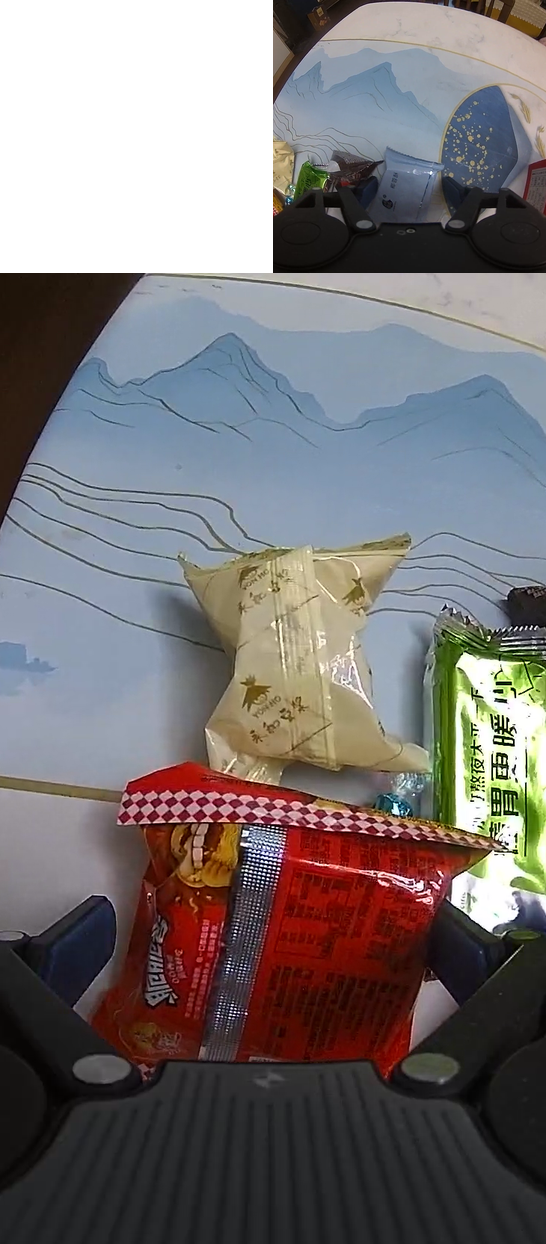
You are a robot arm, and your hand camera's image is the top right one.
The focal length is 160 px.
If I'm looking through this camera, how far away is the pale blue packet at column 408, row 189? 5.5 inches
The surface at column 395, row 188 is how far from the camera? 5.5 inches
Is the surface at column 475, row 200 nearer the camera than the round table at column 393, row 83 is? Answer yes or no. yes
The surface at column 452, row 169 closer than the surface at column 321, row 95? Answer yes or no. yes
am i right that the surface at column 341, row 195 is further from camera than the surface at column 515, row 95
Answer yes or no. no
